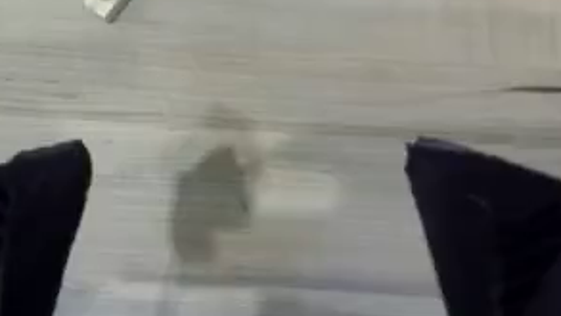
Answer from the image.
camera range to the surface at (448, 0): 41.3 cm.
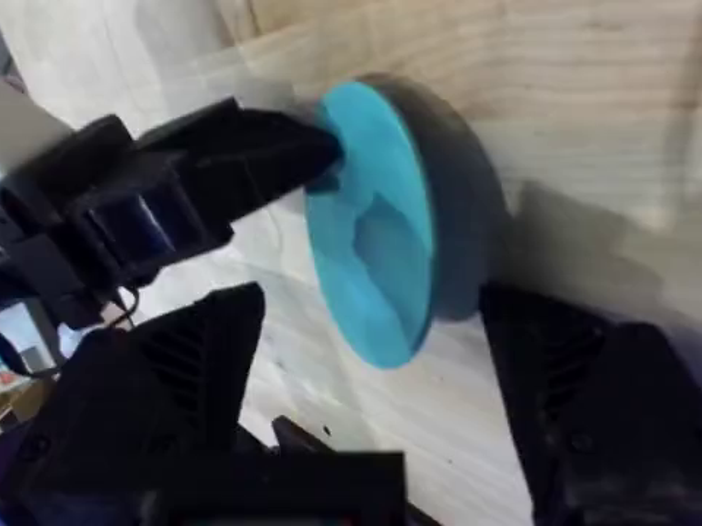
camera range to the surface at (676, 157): 13.4 cm.
